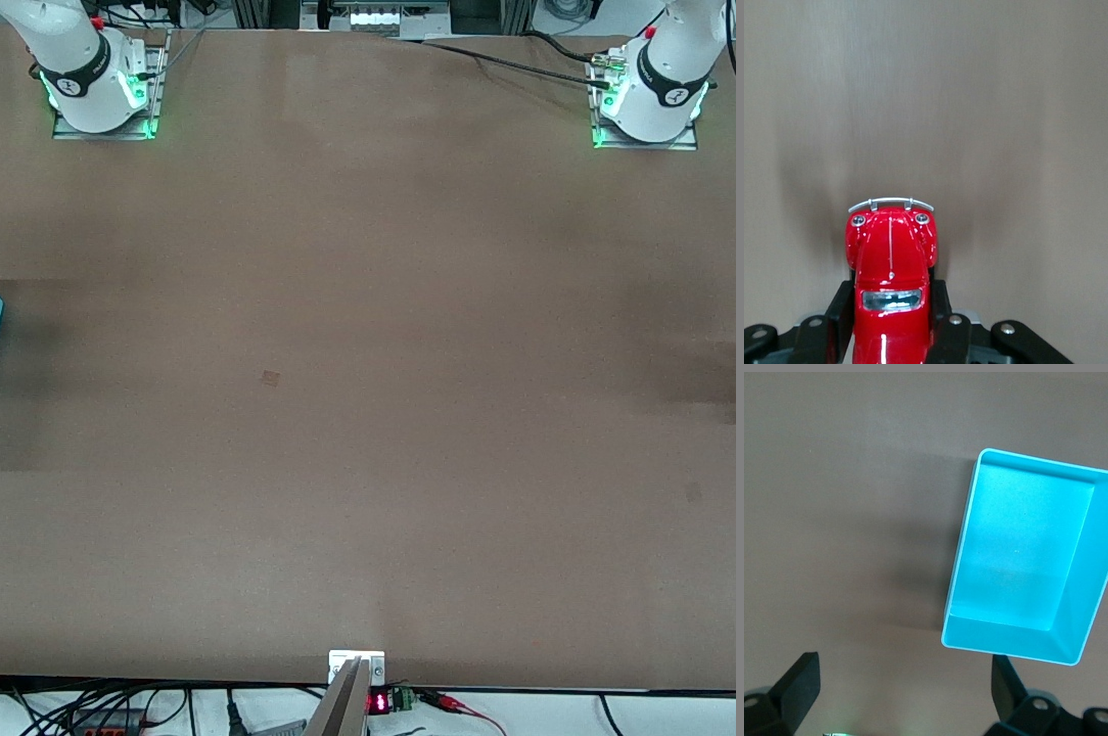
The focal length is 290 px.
> is the camera less than 3 in away from the surface at column 1075, row 273
No
> Checking: how far is the surface at column 823, row 167 from my camera right now in inches? Answer in a sentence.
Measured from the camera, the surface at column 823, row 167 is 5.8 in away.
> Can you tell me which is farther away, the surface at column 1068, row 325 or the toy located at column 890, row 250? Answer in a sentence.
Depth comparison of the surface at column 1068, row 325 and the toy located at column 890, row 250: the farther is the surface at column 1068, row 325.
> What distance is the surface at column 1040, row 152 from the camera at in inches? Answer in a sentence.
The depth of the surface at column 1040, row 152 is 6.3 in.
> Let me know the depth of the surface at column 880, row 52. Measure in inches. Answer in a sentence.
The distance from the camera to the surface at column 880, row 52 is 5.7 in.
> How far into the scene is the surface at column 1046, row 209, counting from the camera in inches? Answer in a sentence.
Relative to the camera, the surface at column 1046, row 209 sits at a depth of 6.4 in.
> Depth estimate for the surface at column 966, row 179, please. Measure in inches. Answer in a sentence.
The surface at column 966, row 179 lies at roughly 6.1 in from the camera.
